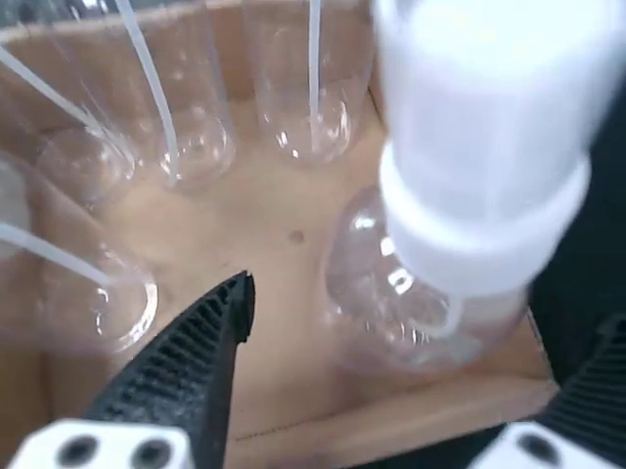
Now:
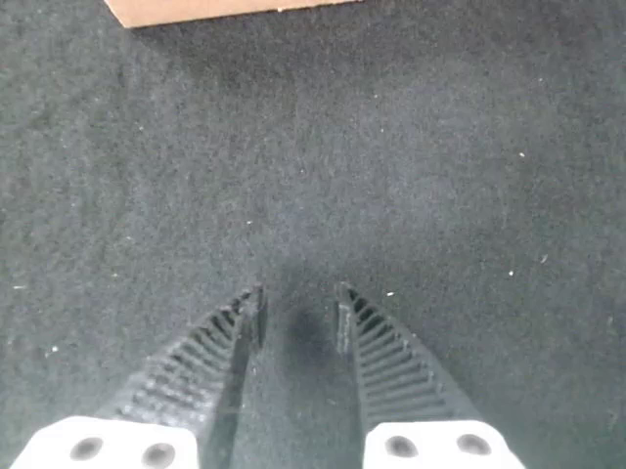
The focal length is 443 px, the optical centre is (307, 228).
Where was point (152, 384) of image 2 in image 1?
on the gripper
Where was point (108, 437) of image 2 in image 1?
on the gripper
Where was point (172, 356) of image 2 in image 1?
on the gripper
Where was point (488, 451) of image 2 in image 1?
on the gripper
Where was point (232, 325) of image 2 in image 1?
on the gripper
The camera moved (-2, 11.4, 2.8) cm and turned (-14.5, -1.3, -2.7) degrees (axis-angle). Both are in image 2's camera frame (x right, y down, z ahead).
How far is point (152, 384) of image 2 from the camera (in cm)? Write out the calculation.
In image 1: it moves with the camera, so can't triangulate
Depth ≈ 8.7 cm
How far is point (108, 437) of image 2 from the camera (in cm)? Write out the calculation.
In image 1: it moves with the camera, so can't triangulate
Depth ≈ 7.2 cm
